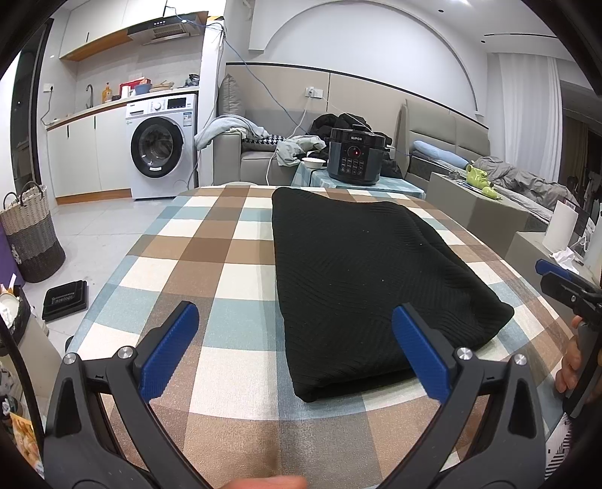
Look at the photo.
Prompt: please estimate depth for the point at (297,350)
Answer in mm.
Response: About 171 mm

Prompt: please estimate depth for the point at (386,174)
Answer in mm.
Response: About 1375 mm

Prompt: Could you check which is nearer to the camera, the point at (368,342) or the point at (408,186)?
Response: The point at (368,342)

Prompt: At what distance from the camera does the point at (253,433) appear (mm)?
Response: About 122 mm

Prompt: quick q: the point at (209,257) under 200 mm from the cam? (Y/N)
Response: N

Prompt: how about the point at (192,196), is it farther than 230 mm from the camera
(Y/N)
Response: Y

